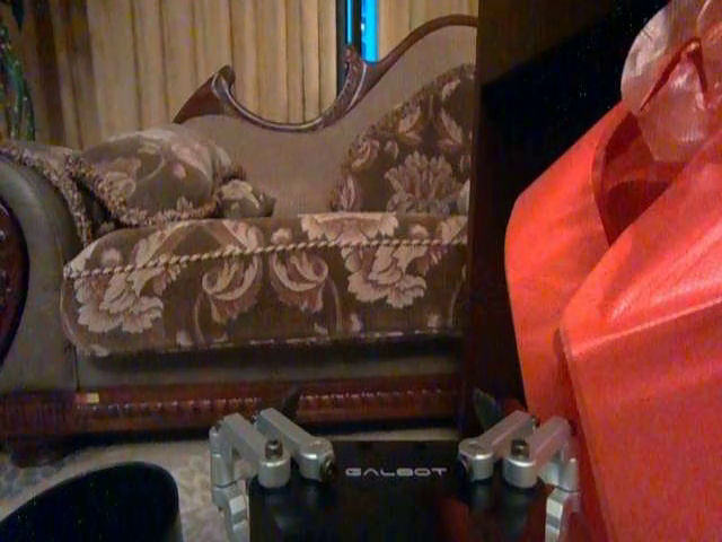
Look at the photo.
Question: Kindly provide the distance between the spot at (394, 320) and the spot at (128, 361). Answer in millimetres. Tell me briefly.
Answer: Roughly 669 millimetres.

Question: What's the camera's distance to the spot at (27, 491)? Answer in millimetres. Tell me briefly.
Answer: It's roughly 871 millimetres from the lens.

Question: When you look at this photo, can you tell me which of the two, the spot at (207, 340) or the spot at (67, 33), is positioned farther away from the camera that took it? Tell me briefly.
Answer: It would be the spot at (67, 33).

